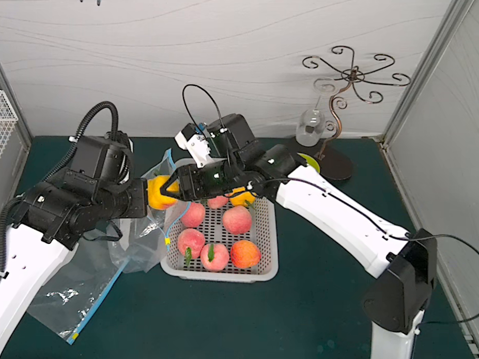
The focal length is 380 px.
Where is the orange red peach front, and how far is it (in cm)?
(245, 254), 90.3 cm
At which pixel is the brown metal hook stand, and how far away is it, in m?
(334, 165), 1.141 m
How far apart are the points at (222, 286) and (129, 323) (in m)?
0.234
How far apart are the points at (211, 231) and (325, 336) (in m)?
0.367
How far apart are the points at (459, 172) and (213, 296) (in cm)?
62.3
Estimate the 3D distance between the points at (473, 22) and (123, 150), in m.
0.915
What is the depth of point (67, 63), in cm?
103.6
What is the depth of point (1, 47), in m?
1.003
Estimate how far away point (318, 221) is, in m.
0.548
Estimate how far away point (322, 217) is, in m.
0.548
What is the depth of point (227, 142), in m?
0.628
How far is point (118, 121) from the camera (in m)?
0.595
